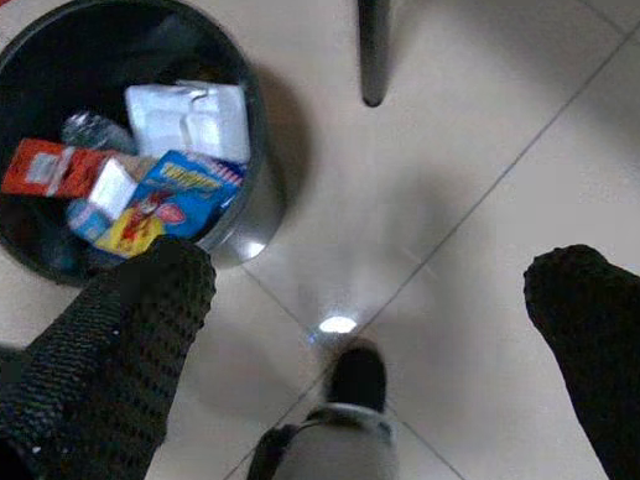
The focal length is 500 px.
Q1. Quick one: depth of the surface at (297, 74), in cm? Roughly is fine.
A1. Depth: 63 cm.

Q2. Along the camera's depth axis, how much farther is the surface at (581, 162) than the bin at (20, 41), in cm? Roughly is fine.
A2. About 15 cm.

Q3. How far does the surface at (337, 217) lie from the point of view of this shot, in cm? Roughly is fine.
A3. Somewhere near 62 cm.

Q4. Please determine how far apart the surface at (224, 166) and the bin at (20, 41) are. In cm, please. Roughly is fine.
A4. Around 21 cm.

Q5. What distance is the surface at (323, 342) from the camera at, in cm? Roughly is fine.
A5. 62 cm from the camera.

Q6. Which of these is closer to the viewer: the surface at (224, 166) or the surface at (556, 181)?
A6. Pretty sure it's the surface at (224, 166).

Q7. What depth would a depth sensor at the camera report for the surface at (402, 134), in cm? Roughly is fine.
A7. Close to 62 cm.

